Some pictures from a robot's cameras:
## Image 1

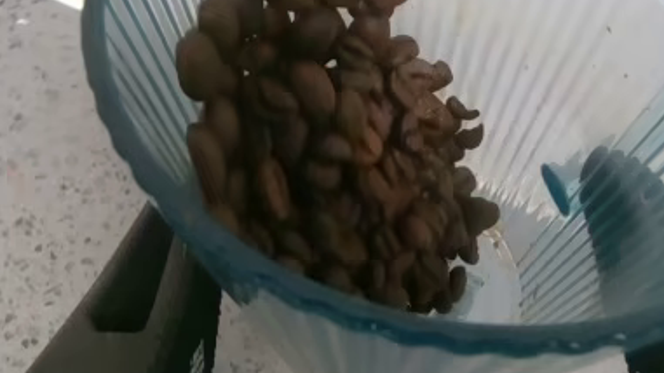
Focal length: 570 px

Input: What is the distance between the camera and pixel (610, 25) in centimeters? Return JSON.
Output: {"answer_cm": 12.2}
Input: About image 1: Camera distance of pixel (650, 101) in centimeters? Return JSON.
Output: {"answer_cm": 11.8}
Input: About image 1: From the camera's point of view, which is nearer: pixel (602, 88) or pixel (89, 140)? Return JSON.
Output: {"answer": "pixel (602, 88)"}
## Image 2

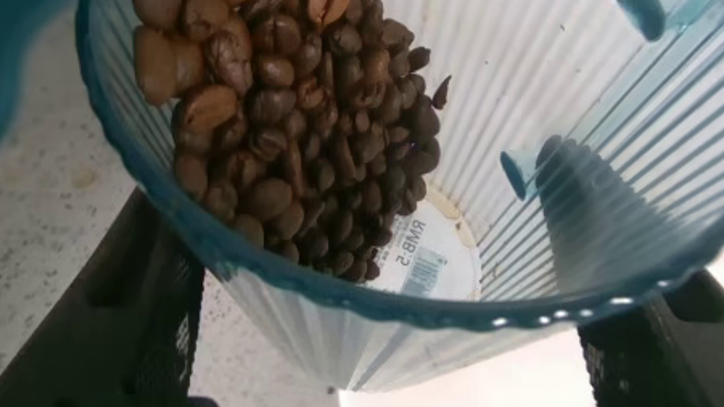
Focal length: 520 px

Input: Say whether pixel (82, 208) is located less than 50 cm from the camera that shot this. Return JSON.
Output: {"answer": true}
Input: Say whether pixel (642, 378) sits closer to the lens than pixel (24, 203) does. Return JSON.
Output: {"answer": true}
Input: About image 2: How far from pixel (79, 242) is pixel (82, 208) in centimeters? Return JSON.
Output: {"answer_cm": 1.6}
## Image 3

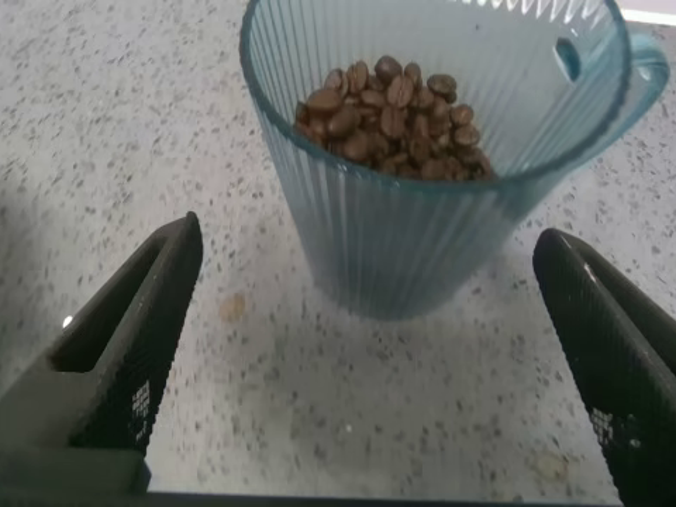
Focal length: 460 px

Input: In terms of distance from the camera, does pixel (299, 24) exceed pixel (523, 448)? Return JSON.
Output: {"answer": false}
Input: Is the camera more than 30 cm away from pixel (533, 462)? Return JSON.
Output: {"answer": false}
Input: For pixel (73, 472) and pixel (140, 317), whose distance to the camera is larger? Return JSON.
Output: {"answer": "pixel (140, 317)"}
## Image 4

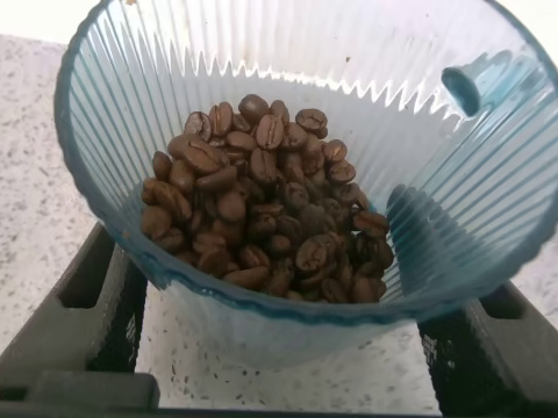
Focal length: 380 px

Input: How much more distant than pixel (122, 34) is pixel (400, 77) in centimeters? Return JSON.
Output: {"answer_cm": 3.3}
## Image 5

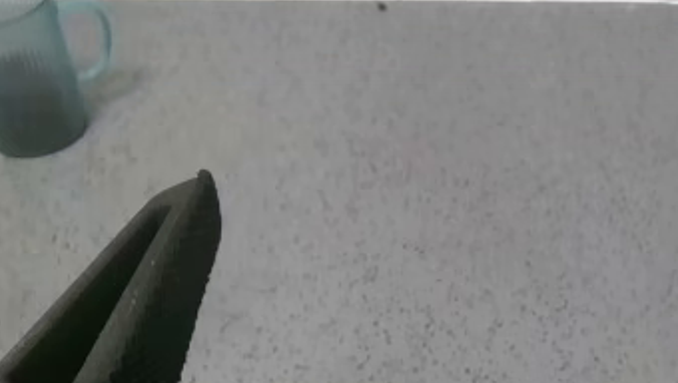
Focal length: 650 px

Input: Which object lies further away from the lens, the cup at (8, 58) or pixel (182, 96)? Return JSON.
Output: {"answer": "pixel (182, 96)"}
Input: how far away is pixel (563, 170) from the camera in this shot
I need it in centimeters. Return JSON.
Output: {"answer_cm": 47.9}
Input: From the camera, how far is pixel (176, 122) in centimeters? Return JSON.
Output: {"answer_cm": 53.6}
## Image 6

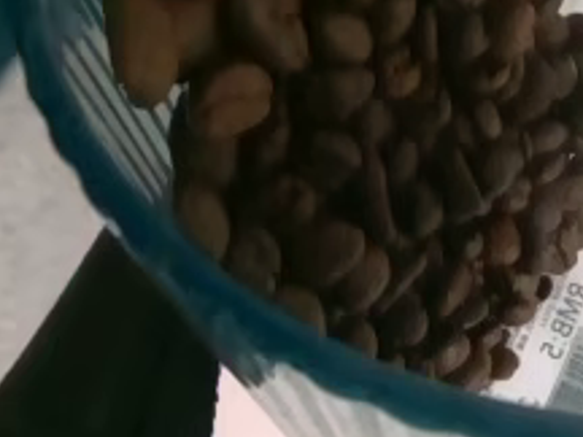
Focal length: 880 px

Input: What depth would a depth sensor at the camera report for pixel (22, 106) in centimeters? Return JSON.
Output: {"answer_cm": 27.1}
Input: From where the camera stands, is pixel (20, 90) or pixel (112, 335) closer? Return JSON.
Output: {"answer": "pixel (112, 335)"}
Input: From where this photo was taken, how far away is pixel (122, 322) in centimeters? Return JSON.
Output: {"answer_cm": 9.3}
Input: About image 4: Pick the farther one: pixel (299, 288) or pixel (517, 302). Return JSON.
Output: {"answer": "pixel (299, 288)"}
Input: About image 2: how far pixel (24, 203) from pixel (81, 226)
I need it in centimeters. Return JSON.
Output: {"answer_cm": 3.0}
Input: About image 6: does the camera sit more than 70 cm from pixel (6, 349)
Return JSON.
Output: {"answer": false}
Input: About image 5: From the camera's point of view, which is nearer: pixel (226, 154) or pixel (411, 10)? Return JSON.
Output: {"answer": "pixel (226, 154)"}
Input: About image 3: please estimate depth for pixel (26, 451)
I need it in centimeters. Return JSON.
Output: {"answer_cm": 6.2}
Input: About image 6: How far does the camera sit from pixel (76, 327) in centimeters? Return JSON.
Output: {"answer_cm": 9.2}
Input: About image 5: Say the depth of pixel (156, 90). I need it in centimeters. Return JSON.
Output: {"answer_cm": 57.0}
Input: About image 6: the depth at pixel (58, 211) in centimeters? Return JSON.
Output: {"answer_cm": 32.2}
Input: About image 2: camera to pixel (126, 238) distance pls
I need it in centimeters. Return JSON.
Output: {"answer_cm": 8.5}
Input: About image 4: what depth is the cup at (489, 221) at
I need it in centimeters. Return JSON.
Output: {"answer_cm": 9.6}
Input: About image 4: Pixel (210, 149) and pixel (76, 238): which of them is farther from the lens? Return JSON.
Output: {"answer": "pixel (76, 238)"}
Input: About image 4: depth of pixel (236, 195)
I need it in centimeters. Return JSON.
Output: {"answer_cm": 11.0}
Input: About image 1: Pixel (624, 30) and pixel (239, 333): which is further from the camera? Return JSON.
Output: {"answer": "pixel (239, 333)"}
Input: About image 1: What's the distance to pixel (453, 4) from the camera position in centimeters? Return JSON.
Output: {"answer_cm": 13.5}
